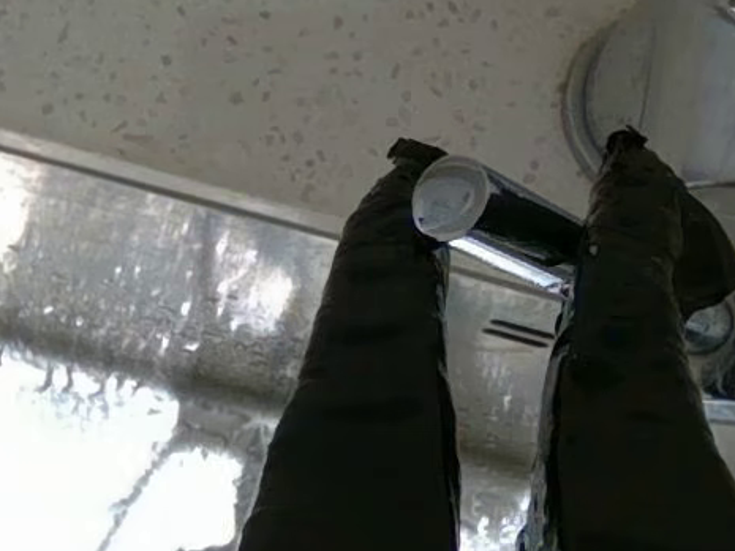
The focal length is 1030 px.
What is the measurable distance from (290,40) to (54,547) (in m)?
0.248

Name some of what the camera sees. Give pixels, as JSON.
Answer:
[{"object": "tap lever", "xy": [487, 221]}]

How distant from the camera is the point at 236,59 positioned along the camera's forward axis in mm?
249

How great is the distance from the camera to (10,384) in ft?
1.343

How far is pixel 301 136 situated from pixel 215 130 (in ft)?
0.066

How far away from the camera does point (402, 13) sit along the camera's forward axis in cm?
26.2

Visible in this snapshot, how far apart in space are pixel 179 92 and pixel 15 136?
0.128 ft

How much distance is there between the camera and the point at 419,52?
25.9cm

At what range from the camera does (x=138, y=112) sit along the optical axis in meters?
0.245

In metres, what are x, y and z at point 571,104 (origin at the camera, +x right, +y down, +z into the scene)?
(0.050, -0.042, 0.257)

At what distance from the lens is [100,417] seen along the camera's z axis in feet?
1.368

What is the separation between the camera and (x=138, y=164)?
0.794 ft

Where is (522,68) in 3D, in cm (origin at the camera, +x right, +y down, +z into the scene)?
(3.9, -5.2, 26.3)

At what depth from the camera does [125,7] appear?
0.250 metres
